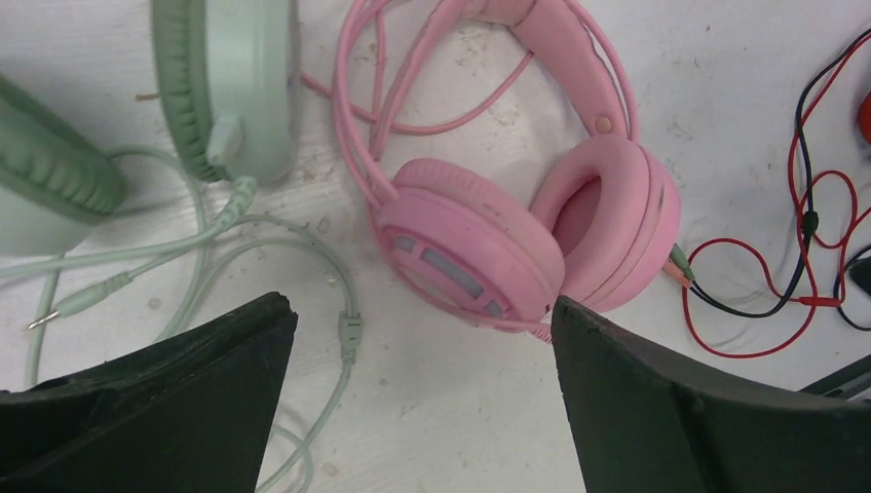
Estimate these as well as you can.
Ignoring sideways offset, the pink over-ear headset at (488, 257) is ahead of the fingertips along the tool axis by 4 cm.
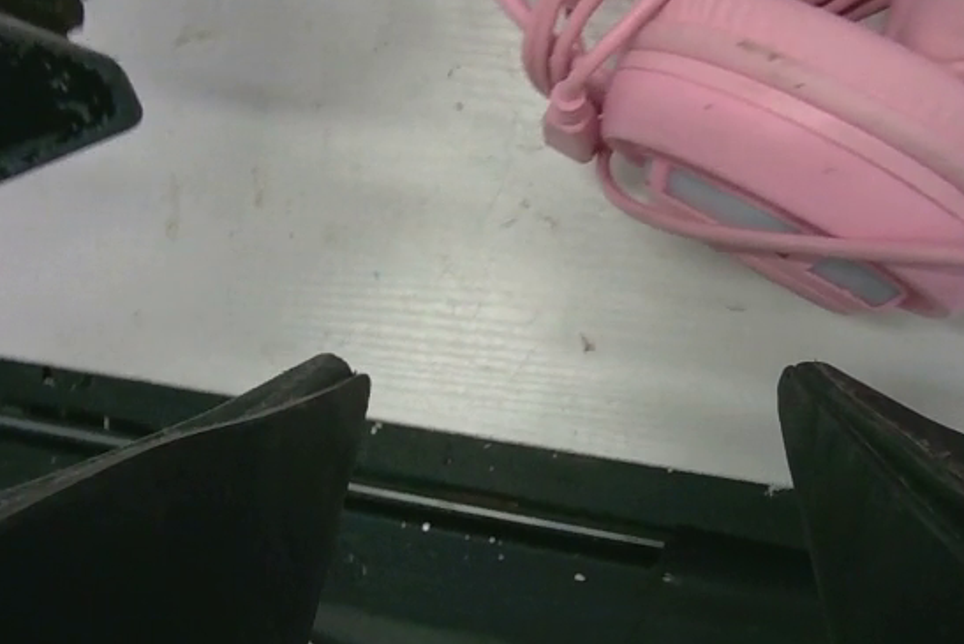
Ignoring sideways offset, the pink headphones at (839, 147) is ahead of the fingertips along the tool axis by 3 cm.
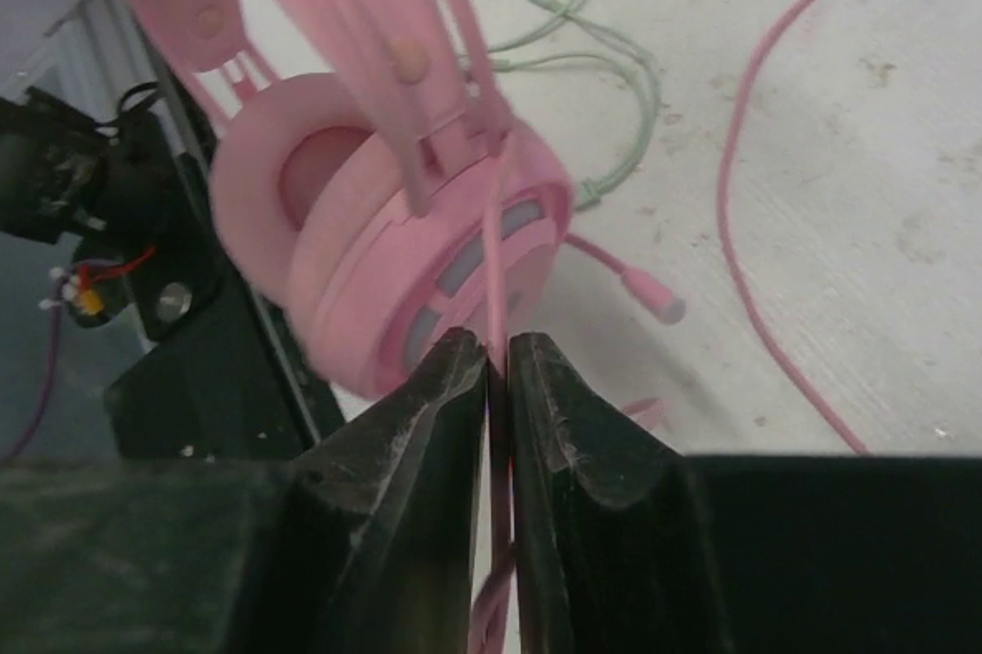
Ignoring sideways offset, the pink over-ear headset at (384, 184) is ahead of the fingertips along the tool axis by 5 cm.
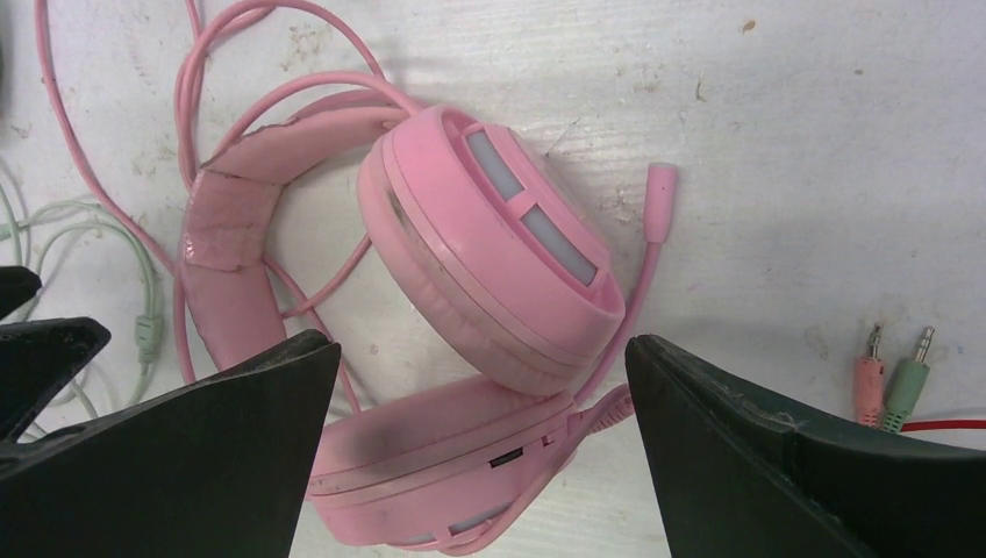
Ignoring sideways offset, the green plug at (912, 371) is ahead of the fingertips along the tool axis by 1 cm.
